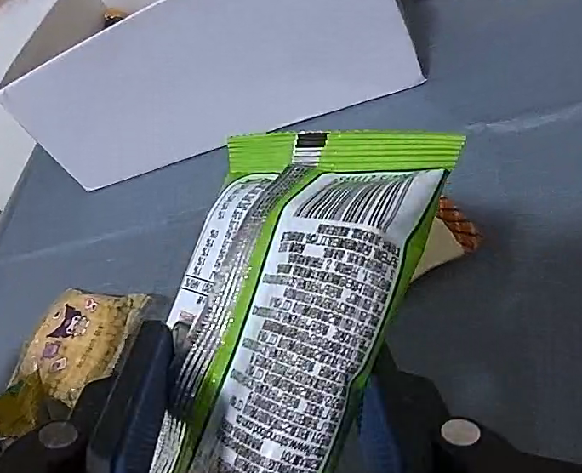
Which is closest to the camera between the spot at (444, 192) and the long green bag seen at (298, 336)?
long green bag seen at (298, 336)
What's the length of the vector from the spot at (111, 196) to the white box seen at (213, 72) in mm? A rough figure will do.
140
How far are the spot at (444, 192) and the long green bag seen at (298, 336) from each other in mm? A rough figure will do.
177
